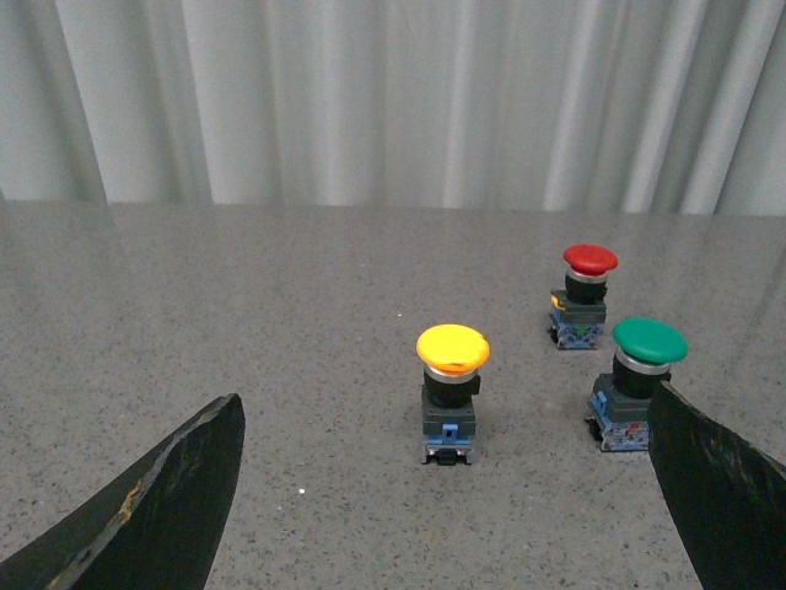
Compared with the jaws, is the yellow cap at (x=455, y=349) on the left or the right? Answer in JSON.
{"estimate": "right"}
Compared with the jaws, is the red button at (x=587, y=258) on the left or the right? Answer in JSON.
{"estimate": "right"}
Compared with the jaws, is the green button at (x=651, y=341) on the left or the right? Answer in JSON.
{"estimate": "right"}
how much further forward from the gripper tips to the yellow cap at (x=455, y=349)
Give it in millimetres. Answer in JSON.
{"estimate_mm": 131}
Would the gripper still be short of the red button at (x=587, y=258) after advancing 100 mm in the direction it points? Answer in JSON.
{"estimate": true}
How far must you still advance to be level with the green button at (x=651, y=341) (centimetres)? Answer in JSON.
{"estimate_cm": 14.5}
